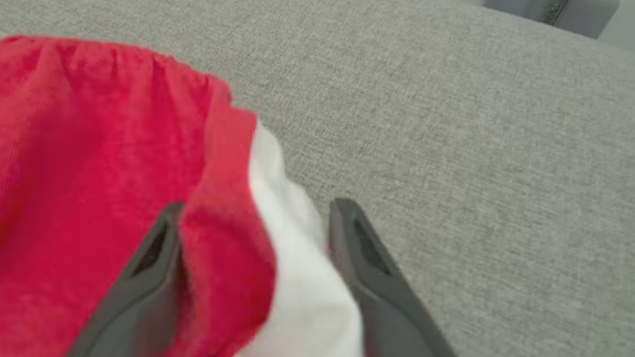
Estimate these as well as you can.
I want to know how far pixel [625, 78] is from the camera.
It's roughly 201 millimeters from the lens.
what is distance of pixel [469, 56] to the camera
Estimated at 202 millimeters.
Would you say pixel [40, 26] lies more than 85 millimeters from where the camera is? Reply YES or NO.
YES.
